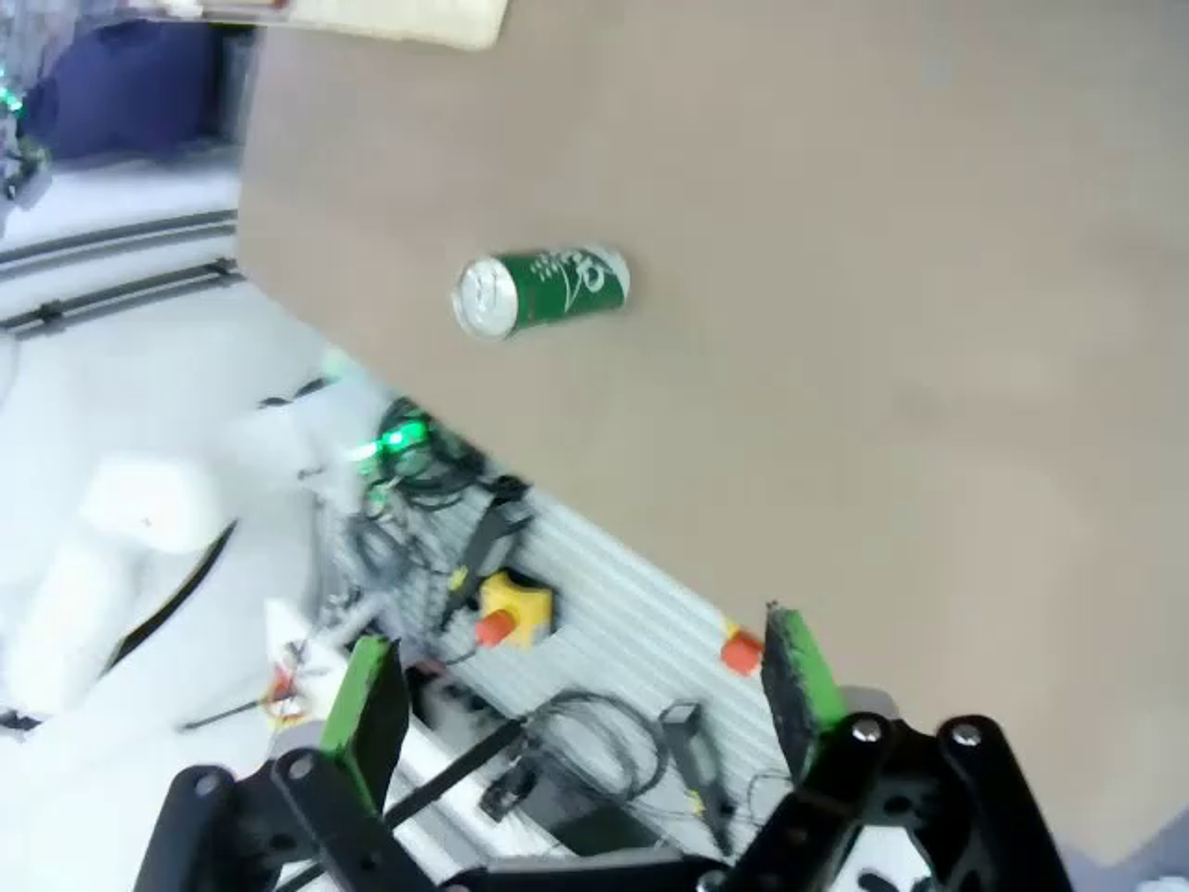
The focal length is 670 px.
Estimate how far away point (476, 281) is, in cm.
40.4
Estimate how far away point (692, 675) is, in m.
0.748
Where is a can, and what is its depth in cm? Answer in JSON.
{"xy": [509, 292], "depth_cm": 39.1}
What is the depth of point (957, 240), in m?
0.355
